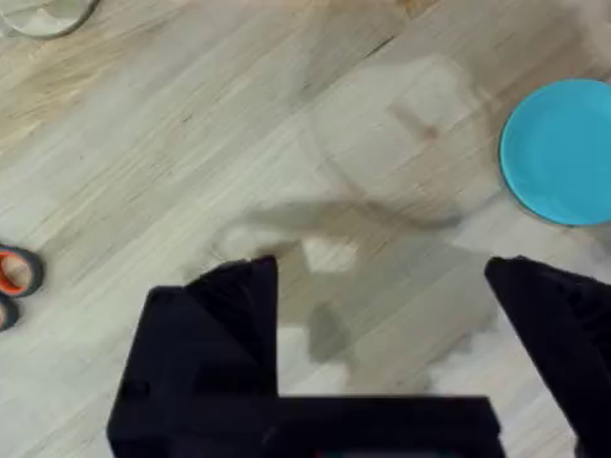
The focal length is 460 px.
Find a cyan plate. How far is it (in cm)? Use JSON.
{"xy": [578, 150], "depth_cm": 36.3}
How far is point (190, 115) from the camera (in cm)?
40.5
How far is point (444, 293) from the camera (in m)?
0.373
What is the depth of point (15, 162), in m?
0.421
